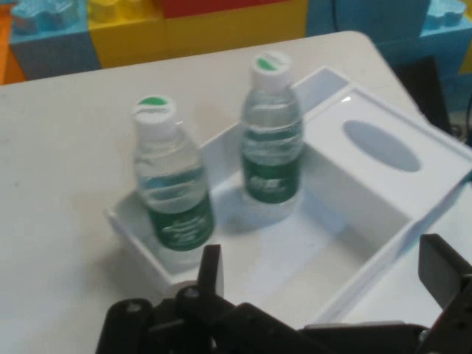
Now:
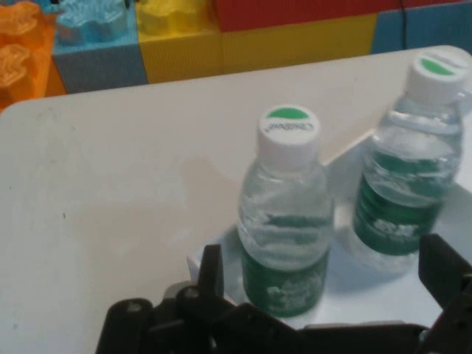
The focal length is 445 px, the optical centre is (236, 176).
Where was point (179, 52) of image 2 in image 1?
[127, 38]
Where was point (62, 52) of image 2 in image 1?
[18, 41]
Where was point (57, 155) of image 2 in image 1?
[10, 135]
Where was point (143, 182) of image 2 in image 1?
[83, 156]
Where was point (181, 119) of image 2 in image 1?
[118, 102]
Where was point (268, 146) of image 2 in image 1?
[142, 124]
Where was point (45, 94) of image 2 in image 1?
[3, 81]
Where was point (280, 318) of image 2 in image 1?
[181, 254]
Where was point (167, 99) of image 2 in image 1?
[107, 85]
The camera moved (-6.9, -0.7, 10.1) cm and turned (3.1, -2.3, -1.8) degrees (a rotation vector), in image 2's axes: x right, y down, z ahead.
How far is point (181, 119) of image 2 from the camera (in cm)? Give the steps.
Match in image 1: (118, 102)
Lens distortion: small
With the camera's turn undone = (118, 102) rotated by (-3.1, 2.3, 1.8) degrees = (140, 124)
Disparity in x = 140 - 181 = -41 px
Pixels from centre = 140 - 236 = -96 px
Depth = (focal length * move right - pixels from centre * move ahead) / disparity = (445 * (-6.9) - (-96) * 10.1) / (-41) = (-3070.5 - (-969.6)) / (-41) = -2100.9 / (-41) = 51.2 cm
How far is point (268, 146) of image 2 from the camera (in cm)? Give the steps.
Match in image 1: (142, 124)
Lens distortion: small
With the camera's turn undone = (142, 124) rotated by (-3.1, 2.3, 1.8) degrees = (162, 146)
Disparity in x = 162 - 268 = -106 px
Pixels from centre = 162 - 236 = -74 px
Depth = (focal length * move right - pixels from centre * move ahead) / disparity = (445 * (-6.9) - (-74) * 10.1) / (-106) = (-3070.5 - (-747.4)) / (-106) = -2323.1 / (-106) = 21.9 cm
